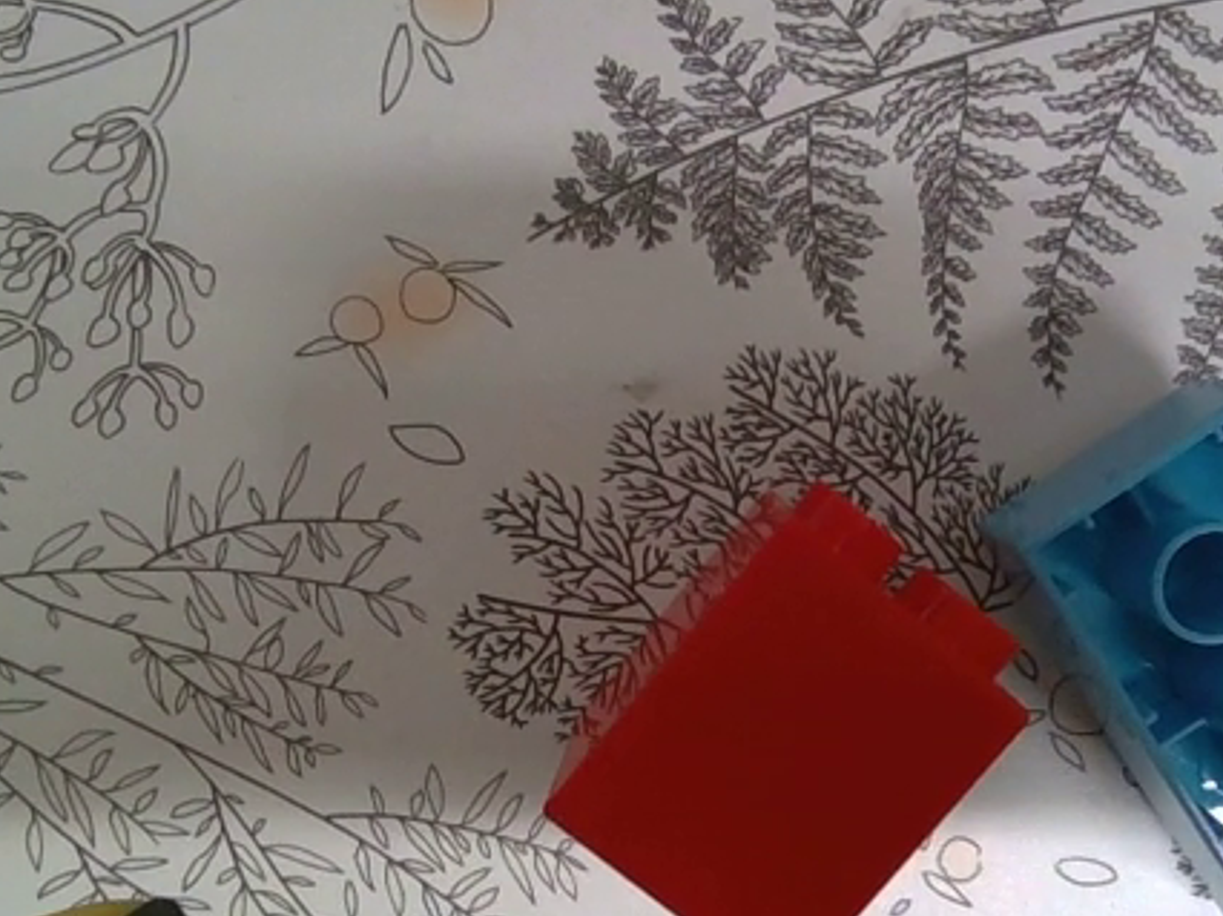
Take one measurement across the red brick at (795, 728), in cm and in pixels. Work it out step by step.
Actual size ≈ 4.7 cm
Opposite edges: (653, 895), (928, 572)
Apparent size = √((928 − 653)² + (895 − 572)²) = 424 px
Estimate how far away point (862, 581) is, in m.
0.11
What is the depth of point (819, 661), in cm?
10.7
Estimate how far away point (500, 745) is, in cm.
14.1
